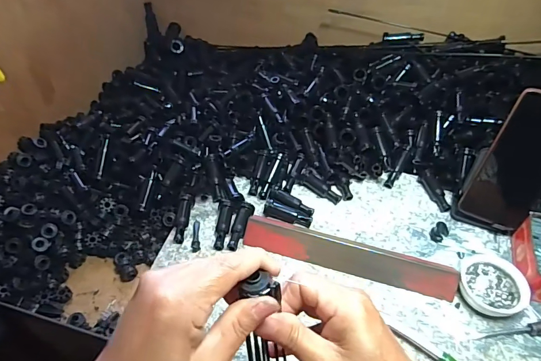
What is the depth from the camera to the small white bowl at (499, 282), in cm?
44.9
